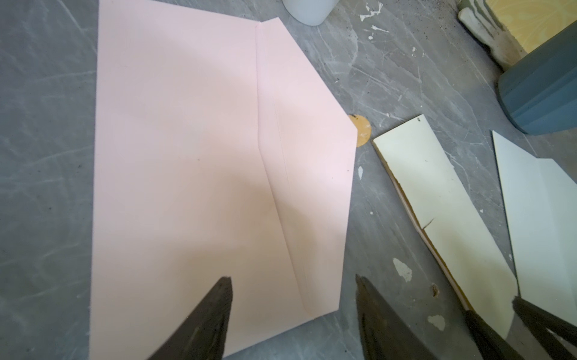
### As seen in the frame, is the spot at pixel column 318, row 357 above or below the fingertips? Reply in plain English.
The spot at pixel column 318, row 357 appears below the fingertips in the frame.

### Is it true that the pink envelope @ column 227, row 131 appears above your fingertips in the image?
Yes.

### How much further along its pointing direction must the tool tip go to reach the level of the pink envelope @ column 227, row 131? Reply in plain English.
To be level with the pink envelope @ column 227, row 131, the gripper must still advance 75 mm.

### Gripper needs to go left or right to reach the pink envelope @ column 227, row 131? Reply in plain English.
Relative to the gripper, the pink envelope @ column 227, row 131 is on the left.

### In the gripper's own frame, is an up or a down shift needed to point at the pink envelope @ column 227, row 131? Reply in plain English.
In the gripper's frame, pointing straight at the pink envelope @ column 227, row 131 requires the gripper to move up.

